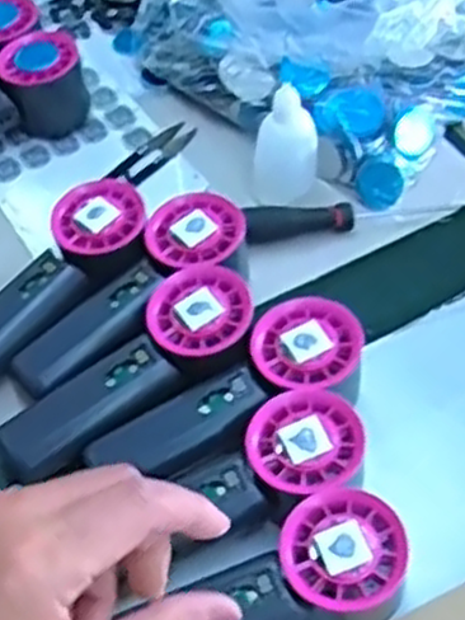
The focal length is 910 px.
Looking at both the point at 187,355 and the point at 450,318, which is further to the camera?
the point at 450,318

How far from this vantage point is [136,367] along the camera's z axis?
492 mm

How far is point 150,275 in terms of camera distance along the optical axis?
1.727 feet

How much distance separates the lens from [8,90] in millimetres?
640

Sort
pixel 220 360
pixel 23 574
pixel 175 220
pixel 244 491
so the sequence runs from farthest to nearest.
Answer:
pixel 175 220 → pixel 220 360 → pixel 244 491 → pixel 23 574

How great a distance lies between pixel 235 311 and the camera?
49.0 cm

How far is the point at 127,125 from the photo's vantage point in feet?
2.19

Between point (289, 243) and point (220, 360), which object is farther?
point (289, 243)

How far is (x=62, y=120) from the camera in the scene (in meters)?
0.67

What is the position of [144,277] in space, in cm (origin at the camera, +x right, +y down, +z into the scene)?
(-5.1, -1.9, 52.6)

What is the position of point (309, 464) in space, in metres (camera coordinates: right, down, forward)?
(0.037, 0.074, 0.433)

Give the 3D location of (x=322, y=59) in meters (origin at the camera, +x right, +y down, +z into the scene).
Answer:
(0.060, -0.169, 0.626)

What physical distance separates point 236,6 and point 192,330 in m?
0.30

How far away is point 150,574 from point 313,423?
132 millimetres

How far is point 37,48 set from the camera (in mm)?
636

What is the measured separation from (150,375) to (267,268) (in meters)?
0.12

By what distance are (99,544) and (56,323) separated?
246 mm

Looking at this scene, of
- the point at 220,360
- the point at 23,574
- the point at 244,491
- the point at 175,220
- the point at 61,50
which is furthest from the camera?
the point at 61,50

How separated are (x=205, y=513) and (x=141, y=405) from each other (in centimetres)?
16.3

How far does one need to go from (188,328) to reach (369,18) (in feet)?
0.84

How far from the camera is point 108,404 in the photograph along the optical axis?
19.07 inches

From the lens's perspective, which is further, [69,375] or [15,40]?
[15,40]

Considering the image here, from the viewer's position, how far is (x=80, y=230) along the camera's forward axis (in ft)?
1.76
